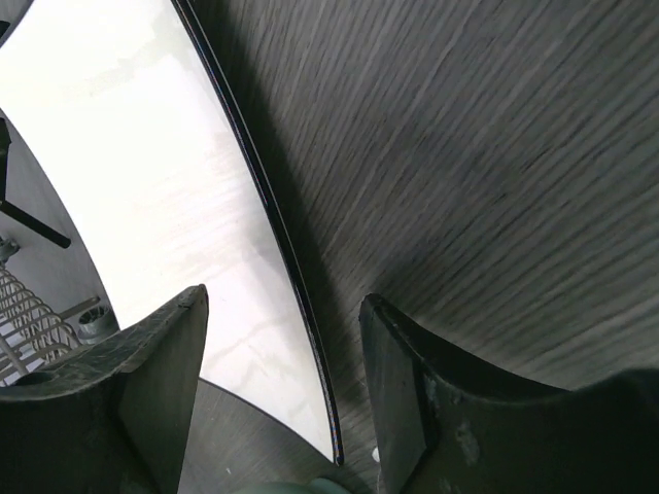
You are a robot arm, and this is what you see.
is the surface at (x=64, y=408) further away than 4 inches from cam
No.
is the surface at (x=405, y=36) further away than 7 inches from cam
No.
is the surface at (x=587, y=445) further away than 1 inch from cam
Yes.
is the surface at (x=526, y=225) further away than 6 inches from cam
No.
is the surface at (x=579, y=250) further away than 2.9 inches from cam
Yes.
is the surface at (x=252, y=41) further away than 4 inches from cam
Yes.
